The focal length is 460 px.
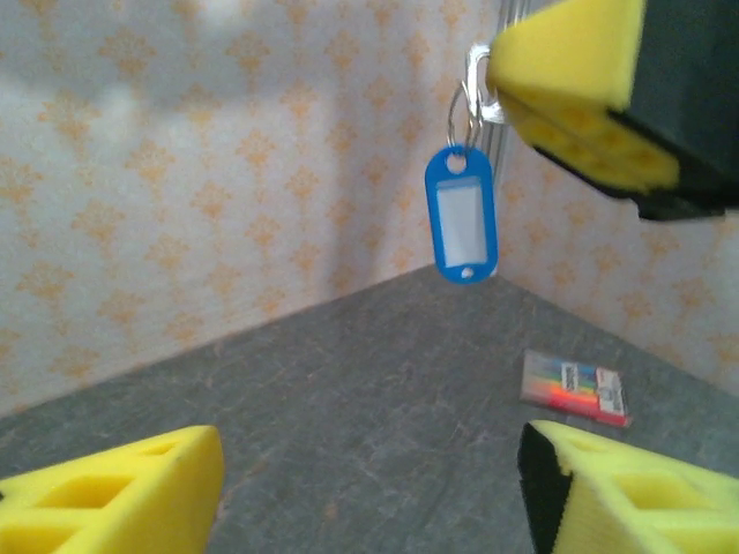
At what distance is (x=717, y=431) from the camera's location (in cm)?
57.7

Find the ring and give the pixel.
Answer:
[465, 106]

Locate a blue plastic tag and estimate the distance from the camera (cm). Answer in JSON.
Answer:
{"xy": [462, 215], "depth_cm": 14.7}

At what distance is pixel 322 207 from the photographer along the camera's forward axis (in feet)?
2.449

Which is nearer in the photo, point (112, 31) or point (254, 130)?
point (112, 31)

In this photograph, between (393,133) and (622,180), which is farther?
(393,133)

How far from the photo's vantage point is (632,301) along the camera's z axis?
775 millimetres

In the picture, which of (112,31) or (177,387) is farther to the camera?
(177,387)

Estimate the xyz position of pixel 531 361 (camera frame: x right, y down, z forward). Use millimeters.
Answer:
(245, 122, 660)

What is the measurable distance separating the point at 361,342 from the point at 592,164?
1.952 feet

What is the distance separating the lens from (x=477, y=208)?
5.70 inches

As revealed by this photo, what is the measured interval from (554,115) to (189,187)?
0.562 meters

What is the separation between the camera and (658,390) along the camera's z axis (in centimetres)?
63.9

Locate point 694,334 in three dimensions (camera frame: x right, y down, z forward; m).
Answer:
(0.520, 0.088, 0.707)

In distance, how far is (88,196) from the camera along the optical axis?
541 mm

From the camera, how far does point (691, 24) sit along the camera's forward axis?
112 millimetres

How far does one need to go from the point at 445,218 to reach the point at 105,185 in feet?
1.745

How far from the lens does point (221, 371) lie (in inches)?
25.58

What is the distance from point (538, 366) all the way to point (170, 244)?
547 millimetres
